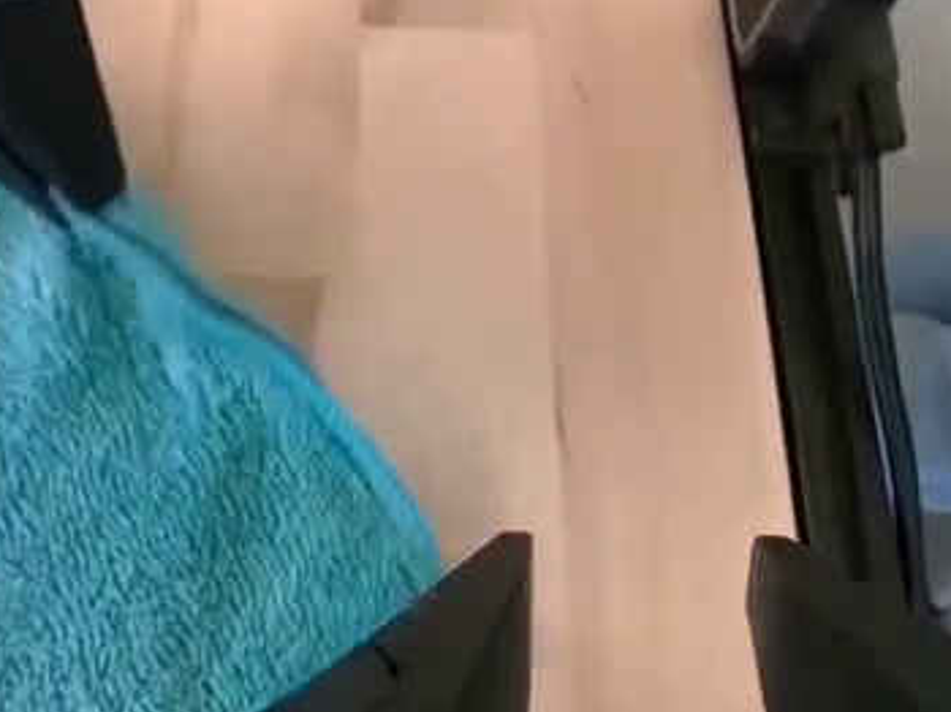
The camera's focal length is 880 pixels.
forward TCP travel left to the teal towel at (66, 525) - 5 cm
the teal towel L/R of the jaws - left
